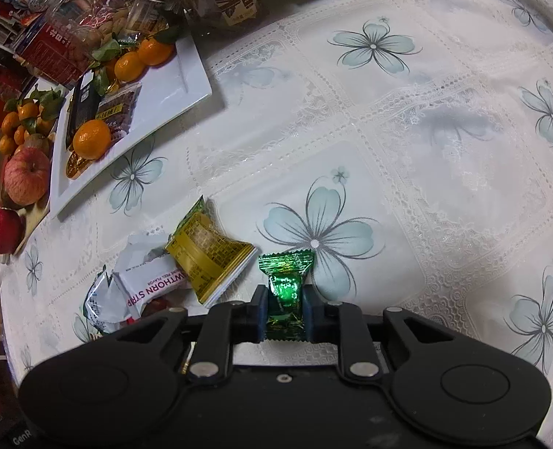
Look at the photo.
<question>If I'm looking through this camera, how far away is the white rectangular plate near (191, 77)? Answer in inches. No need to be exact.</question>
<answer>9 in.</answer>
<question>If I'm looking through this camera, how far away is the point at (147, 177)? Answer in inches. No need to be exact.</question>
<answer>9 in.</answer>
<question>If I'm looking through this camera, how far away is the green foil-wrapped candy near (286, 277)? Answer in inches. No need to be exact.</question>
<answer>6 in.</answer>
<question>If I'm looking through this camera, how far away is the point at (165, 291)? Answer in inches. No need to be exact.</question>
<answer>7 in.</answer>
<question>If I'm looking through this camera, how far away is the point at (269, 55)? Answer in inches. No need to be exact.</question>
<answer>9 in.</answer>
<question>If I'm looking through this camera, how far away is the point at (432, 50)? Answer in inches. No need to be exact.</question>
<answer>7 in.</answer>
